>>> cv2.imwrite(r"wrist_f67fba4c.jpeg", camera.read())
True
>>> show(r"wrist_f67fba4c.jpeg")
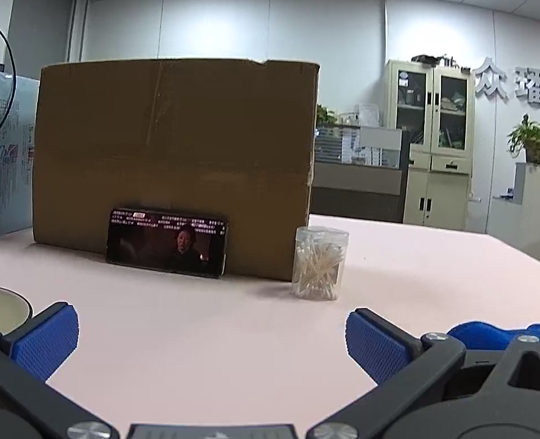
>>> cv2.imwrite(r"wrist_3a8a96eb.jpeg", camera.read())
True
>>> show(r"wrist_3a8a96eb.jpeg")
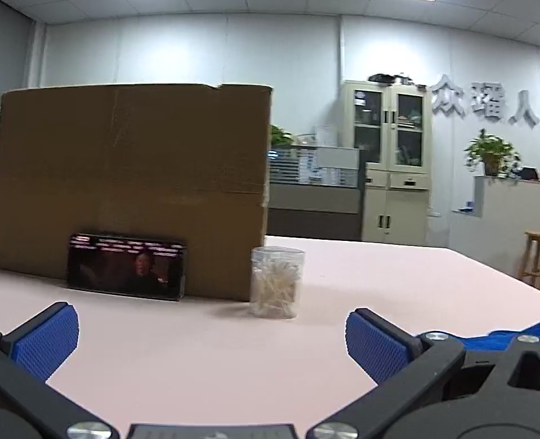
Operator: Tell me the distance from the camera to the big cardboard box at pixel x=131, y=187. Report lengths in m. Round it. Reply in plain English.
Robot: Close to 0.54 meters.
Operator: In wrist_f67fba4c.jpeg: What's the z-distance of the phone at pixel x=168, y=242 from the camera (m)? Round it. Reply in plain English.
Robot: 0.54 meters, roughly.
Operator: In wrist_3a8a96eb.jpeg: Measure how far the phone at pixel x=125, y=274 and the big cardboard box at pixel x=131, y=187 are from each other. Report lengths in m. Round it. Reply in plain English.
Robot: It's about 0.12 meters.
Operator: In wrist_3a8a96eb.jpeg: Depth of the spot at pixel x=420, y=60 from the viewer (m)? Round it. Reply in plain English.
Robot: Looks like 4.05 meters.
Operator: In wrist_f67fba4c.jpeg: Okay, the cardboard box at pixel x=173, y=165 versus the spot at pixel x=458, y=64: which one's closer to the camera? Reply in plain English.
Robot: The cardboard box at pixel x=173, y=165 is nearer the lens.
